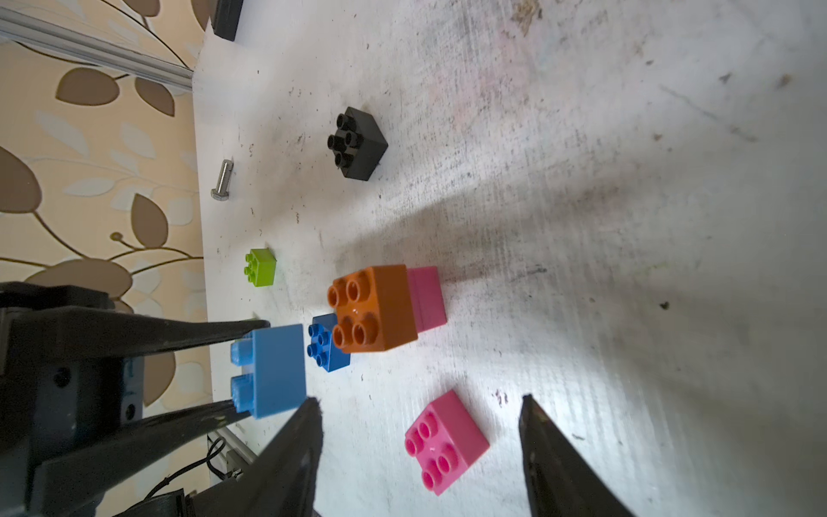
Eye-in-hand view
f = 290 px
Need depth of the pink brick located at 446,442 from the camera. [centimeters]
I'd say 14.1 centimeters.

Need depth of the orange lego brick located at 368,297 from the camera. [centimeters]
I'd say 11.8 centimeters.

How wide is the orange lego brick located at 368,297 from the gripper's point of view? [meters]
That'd be about 0.035 meters.

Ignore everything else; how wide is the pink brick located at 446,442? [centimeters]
I'd estimate 3.6 centimeters.

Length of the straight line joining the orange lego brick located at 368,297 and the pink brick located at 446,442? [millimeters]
80 millimeters or so.

